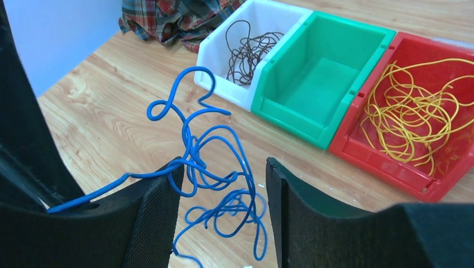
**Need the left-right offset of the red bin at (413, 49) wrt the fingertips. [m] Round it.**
Best guess: 0.24 meters to the right.

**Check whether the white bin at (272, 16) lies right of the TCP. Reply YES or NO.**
YES

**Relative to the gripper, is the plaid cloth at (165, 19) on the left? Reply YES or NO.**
YES

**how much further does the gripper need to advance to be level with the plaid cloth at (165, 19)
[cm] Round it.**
40 centimeters ahead.

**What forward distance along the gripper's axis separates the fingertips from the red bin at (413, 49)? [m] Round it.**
0.20 meters from the fingertips.

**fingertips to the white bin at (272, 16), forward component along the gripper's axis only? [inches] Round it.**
Approximately 13 inches.

